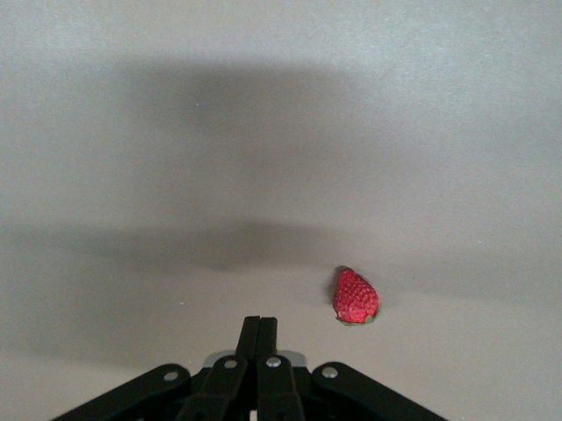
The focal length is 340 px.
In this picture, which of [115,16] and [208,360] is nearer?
[115,16]

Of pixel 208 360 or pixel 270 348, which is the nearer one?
pixel 270 348

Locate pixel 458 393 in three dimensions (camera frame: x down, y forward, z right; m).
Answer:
(0.143, 0.265, 0.138)

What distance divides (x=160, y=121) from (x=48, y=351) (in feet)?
0.78

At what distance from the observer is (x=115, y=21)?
191 millimetres

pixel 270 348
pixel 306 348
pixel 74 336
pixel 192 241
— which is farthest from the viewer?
pixel 74 336

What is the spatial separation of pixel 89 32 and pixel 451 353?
323 millimetres

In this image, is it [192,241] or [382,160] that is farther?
[192,241]

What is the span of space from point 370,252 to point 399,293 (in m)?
0.04

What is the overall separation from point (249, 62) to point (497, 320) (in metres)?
0.24

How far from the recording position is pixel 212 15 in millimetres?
185

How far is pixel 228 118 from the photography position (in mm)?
205

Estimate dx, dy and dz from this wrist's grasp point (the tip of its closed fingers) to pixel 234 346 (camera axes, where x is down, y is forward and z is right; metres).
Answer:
(0.048, 0.107, -0.029)

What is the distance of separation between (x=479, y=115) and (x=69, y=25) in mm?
240

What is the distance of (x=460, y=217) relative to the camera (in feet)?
0.70

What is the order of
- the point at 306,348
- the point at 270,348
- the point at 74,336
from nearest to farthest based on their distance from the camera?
the point at 270,348, the point at 306,348, the point at 74,336

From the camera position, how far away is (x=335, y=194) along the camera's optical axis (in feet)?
0.71

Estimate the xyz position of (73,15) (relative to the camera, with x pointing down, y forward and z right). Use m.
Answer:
(-0.113, 0.193, -0.120)

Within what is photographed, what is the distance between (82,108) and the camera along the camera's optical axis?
0.695 ft

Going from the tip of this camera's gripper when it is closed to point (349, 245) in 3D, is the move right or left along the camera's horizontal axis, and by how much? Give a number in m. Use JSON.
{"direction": "right", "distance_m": 0.055}

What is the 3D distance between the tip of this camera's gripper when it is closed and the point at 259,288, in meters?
0.08

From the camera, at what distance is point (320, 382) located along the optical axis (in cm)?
10.5

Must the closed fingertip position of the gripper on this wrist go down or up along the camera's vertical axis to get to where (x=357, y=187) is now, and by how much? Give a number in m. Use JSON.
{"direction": "up", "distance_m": 0.075}

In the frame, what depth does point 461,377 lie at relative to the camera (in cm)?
25.9

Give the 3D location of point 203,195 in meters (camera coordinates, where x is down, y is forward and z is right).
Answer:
(-0.011, 0.225, -0.053)

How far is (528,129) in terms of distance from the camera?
0.623ft

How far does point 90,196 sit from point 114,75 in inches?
3.31
